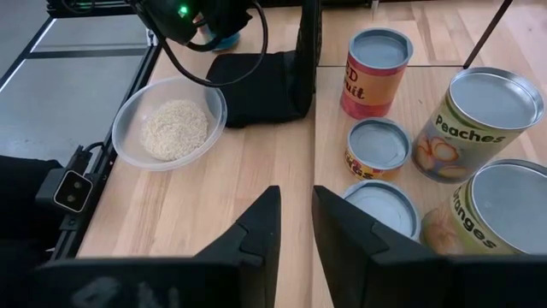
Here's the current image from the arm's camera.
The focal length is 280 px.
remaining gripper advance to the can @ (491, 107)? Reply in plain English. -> The forward distance from the fingertips along the gripper's axis to the can @ (491, 107) is 0.125 meters.
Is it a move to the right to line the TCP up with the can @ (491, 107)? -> Yes.
